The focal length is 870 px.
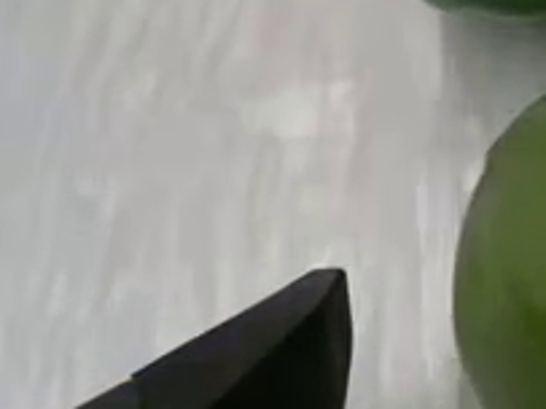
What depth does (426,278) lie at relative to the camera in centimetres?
14.9

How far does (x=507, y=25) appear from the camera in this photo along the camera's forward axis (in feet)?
0.504

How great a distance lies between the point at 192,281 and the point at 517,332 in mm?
78

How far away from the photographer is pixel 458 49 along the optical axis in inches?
6.17

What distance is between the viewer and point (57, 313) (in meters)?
0.178

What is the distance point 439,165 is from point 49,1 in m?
0.094

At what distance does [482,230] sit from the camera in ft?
0.358

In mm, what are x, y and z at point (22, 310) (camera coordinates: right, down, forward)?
(-45, 20, 182)

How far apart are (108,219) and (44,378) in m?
0.031

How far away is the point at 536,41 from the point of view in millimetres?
151

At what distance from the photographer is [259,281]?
0.533 ft

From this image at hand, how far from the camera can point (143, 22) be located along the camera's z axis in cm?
18.7

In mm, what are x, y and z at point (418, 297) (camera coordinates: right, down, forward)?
(25, 16, 149)

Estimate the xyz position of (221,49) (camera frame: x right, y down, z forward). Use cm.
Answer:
(-0.9, -3.0, 17.8)

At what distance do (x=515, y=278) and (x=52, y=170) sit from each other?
111mm

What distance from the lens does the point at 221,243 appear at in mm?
168

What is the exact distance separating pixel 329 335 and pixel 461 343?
2.6 cm

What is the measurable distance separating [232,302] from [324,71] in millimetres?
46
